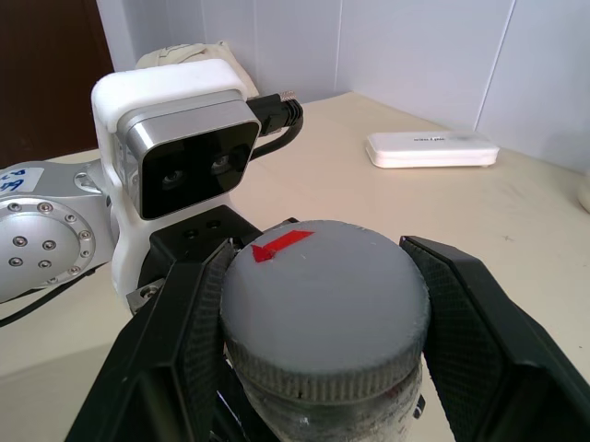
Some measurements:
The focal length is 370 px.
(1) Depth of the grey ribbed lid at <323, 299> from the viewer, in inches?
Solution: I'd say 3.1 inches.
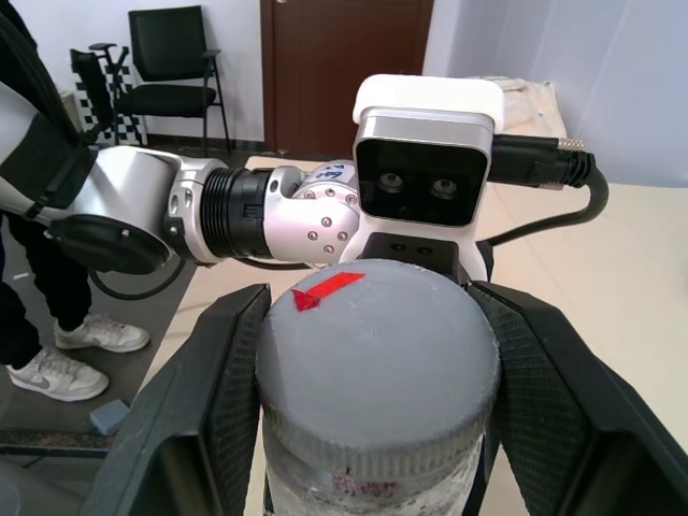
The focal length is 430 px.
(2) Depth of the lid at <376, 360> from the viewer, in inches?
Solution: I'd say 3.0 inches.
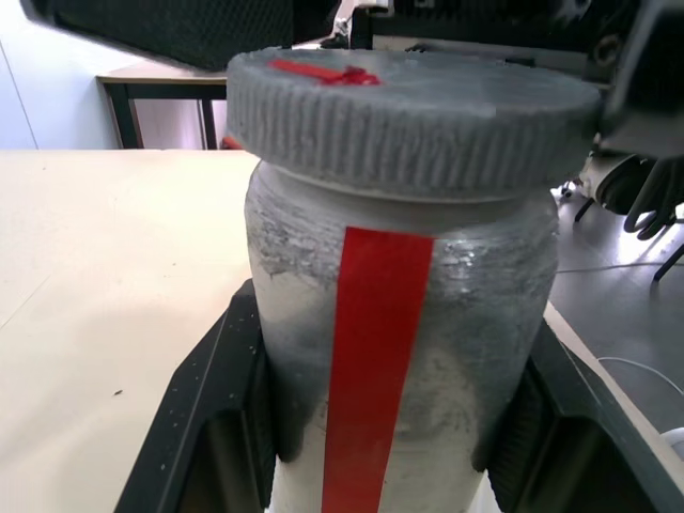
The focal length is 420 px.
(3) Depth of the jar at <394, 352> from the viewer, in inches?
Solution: I'd say 2.2 inches.
